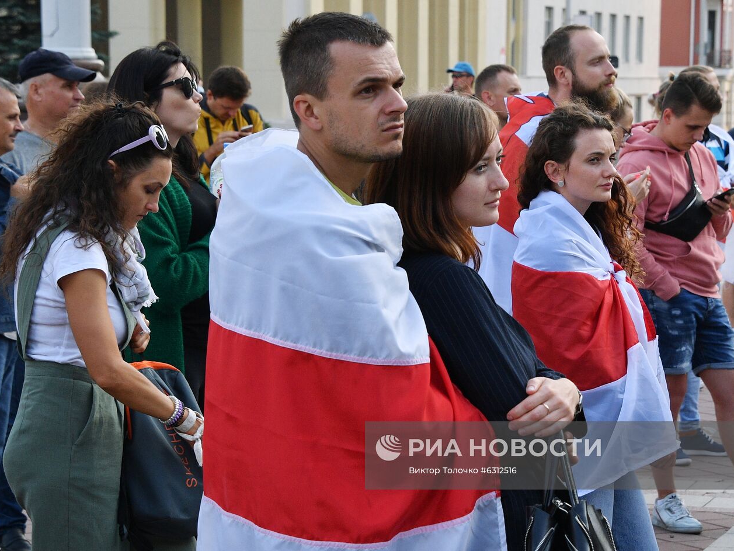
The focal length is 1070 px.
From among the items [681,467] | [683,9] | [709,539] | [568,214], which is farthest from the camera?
[683,9]

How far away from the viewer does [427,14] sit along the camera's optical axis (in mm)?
32441

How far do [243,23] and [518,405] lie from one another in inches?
958

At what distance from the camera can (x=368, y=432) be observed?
2.15 m

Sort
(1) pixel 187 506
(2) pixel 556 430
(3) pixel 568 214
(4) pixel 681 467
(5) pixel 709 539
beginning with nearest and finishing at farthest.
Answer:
(2) pixel 556 430 < (1) pixel 187 506 < (3) pixel 568 214 < (5) pixel 709 539 < (4) pixel 681 467

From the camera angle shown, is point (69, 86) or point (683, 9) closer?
point (69, 86)

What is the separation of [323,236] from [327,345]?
217 millimetres

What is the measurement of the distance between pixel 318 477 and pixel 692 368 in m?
3.67

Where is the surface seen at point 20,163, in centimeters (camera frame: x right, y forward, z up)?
(-169, 522, 55)

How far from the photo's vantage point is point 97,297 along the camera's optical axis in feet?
9.81

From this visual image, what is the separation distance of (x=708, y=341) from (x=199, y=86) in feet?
9.01

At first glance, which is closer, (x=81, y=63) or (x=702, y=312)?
(x=702, y=312)

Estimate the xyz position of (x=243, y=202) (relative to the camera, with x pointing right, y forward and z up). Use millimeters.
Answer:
(-257, 2230, 152)

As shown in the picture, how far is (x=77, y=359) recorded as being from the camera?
307 cm

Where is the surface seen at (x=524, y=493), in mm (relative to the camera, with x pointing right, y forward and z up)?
(345, 2350, -478)

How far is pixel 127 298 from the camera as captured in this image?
3.21 m

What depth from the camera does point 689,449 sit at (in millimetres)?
6590

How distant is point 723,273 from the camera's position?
345 inches

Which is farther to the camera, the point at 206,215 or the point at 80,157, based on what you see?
the point at 206,215

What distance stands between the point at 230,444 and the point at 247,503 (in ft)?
0.43

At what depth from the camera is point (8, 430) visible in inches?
214

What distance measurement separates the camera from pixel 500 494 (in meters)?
2.32

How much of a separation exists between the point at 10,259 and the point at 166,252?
0.79 m
